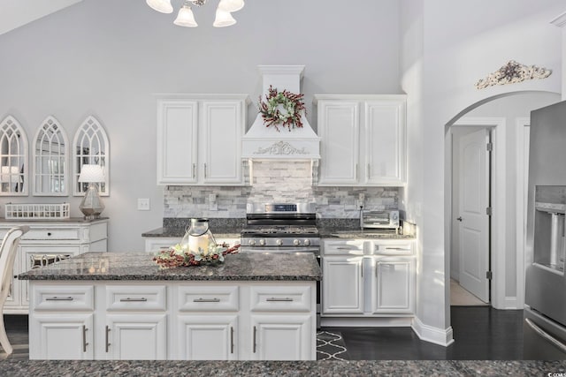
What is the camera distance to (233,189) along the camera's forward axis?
456 centimetres

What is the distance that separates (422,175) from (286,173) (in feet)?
5.07

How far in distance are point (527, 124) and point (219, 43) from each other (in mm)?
3725

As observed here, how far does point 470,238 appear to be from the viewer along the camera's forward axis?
5148 millimetres

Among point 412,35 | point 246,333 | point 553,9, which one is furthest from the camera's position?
point 412,35

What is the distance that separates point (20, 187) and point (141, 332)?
3.42m

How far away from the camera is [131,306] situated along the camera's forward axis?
2184mm

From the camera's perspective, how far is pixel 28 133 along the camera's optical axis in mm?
4574

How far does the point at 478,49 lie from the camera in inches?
130

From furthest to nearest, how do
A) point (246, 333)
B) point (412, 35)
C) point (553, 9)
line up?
point (412, 35) > point (553, 9) > point (246, 333)

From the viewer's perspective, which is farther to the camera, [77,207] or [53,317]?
[77,207]

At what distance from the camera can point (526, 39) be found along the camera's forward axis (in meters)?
2.99

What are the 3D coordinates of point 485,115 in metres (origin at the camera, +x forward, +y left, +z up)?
(4.52, -2.38, 0.86)

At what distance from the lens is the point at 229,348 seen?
7.09 feet

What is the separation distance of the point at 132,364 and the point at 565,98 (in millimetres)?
2981

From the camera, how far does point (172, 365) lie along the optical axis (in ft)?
3.40

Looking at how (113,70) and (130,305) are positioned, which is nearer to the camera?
(130,305)

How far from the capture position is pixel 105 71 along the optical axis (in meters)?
4.58

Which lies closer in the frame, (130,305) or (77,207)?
(130,305)

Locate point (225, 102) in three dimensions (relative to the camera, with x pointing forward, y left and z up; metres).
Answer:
(4.17, 0.62, 0.93)

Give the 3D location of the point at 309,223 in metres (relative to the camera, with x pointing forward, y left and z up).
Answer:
(4.50, -0.31, -0.41)

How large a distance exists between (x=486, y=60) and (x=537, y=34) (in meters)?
0.39

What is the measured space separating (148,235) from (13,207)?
1789 millimetres
